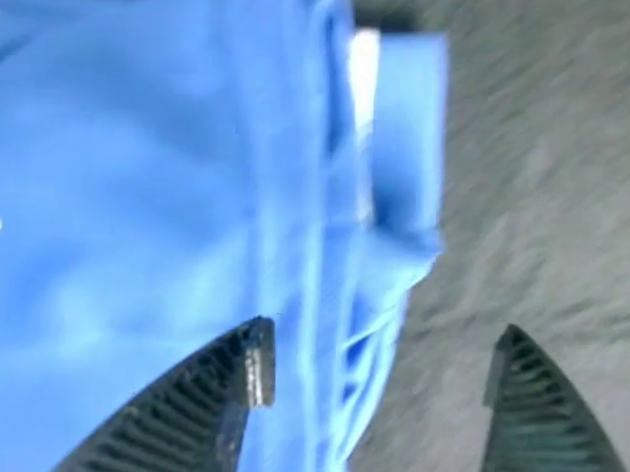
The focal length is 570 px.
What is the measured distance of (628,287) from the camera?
6.92 inches

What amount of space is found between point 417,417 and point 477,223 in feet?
0.239

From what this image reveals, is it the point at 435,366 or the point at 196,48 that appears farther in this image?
the point at 435,366

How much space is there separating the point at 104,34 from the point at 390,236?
88 mm

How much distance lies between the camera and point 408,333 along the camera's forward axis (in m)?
0.183

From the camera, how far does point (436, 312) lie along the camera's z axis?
0.590 ft

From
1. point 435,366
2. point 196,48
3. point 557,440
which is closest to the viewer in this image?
point 557,440

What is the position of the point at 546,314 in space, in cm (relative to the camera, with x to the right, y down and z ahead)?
(7.2, 2.4, 18.0)

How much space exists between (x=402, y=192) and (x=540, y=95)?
0.142ft

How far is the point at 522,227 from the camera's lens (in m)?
0.168

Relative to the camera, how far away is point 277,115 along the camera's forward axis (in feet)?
0.458

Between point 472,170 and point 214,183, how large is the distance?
0.072 meters

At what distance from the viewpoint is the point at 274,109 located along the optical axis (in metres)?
0.139

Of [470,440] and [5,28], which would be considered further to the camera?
[470,440]

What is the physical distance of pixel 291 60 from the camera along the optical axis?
135 mm

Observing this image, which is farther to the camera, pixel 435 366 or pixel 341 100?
pixel 435 366

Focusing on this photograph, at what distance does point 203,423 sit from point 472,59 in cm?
11.2

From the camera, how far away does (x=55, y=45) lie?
138 mm

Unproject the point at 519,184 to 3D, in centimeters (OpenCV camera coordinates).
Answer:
(5.7, -1.4, 16.3)

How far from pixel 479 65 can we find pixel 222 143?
2.73 inches

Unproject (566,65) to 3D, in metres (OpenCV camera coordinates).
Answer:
(0.064, -0.044, 0.151)

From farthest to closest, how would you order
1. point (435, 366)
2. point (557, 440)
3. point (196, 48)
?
1. point (435, 366)
2. point (196, 48)
3. point (557, 440)

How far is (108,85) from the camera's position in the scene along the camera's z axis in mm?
140
